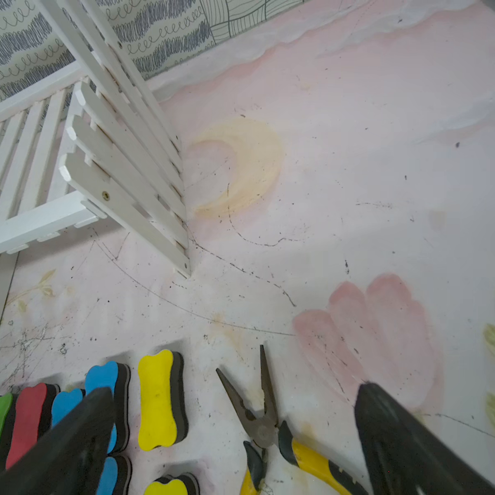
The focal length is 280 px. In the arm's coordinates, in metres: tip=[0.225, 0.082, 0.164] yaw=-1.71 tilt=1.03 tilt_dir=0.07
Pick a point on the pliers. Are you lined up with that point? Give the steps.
Pliers: at (261, 428)
Spot straight below the gripper: (295, 410)
Offset right in the image ≈ -0.025 m
Offset up in the image ≈ -0.012 m
Image right, in the arm's axes = (cos(yaw), sin(yaw)) = (cos(-1.71), sin(-1.71)) = (-0.139, -0.990)
Image up, in the arm's axes = (-sin(yaw), cos(yaw)) = (0.990, -0.139)
Move = offset right × image right + offset up × image up = -0.025 × (-0.139, -0.990) + (-0.012) × (0.990, -0.139) = (-0.008, 0.026) m
Goal = tip + move = (0.225, 0.082) + (-0.008, 0.026) = (0.217, 0.108) m
Length of the move = √((-0.008)² + 0.026²) = 0.027 m
Lined up (within 0.02 m)? 0.027 ≥ 0.02, so no
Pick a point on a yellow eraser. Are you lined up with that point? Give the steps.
Yellow eraser: at (165, 425)
Spot straight below the gripper: (295, 410)
Offset right in the image ≈ -0.104 m
Offset up in the image ≈ -0.010 m
Image right, in the arm's axes = (cos(yaw), sin(yaw)) = (cos(-1.71), sin(-1.71)) = (-0.139, -0.990)
Image up, in the arm's axes = (-sin(yaw), cos(yaw)) = (0.990, -0.139)
Move = offset right × image right + offset up × image up = -0.104 × (-0.139, -0.990) + (-0.010) × (0.990, -0.139) = (0.005, 0.104) m
Goal = tip + move = (0.225, 0.082) + (0.005, 0.104) = (0.230, 0.186) m
Length of the move = √(0.005² + 0.104²) = 0.104 m
Lined up (within 0.02 m)? 0.104 ≥ 0.02, so no
